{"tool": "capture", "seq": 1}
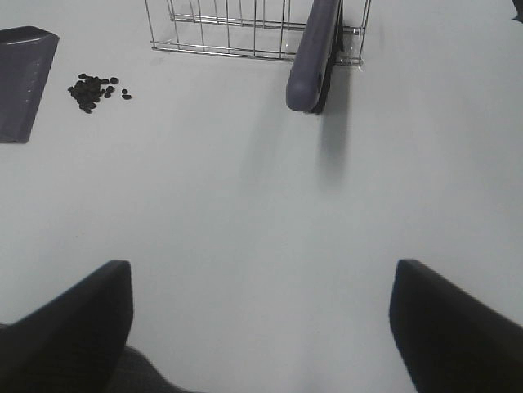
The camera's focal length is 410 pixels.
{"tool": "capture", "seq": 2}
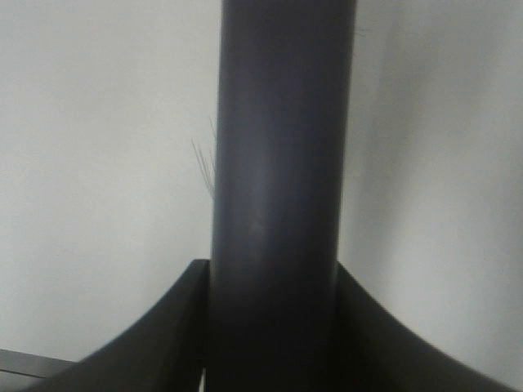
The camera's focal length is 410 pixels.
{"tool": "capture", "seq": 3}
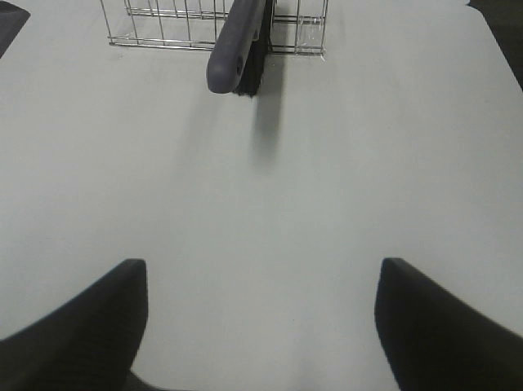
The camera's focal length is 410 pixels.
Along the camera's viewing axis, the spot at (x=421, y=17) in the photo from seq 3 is 0.636 m out.
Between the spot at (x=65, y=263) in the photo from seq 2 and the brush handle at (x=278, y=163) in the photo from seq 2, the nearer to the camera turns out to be the brush handle at (x=278, y=163) in the photo from seq 2.
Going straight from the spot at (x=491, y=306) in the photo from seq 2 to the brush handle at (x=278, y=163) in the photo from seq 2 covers 0.278 m.
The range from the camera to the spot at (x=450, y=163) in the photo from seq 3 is 0.455 m.
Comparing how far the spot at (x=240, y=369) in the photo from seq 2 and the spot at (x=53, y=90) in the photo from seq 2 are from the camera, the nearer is the spot at (x=240, y=369) in the photo from seq 2.
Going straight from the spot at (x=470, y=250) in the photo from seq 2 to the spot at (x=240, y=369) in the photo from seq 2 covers 0.247 m.
